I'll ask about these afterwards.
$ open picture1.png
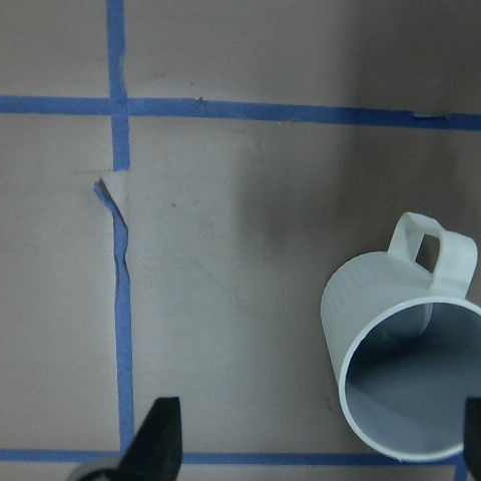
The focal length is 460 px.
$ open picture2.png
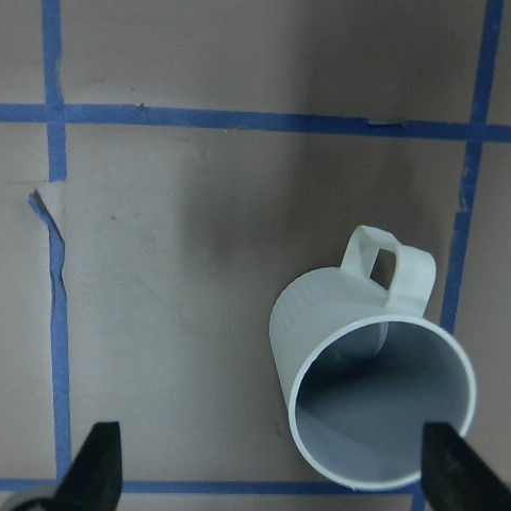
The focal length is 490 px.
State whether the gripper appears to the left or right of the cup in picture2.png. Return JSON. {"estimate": "left"}
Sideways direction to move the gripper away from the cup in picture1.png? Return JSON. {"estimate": "left"}
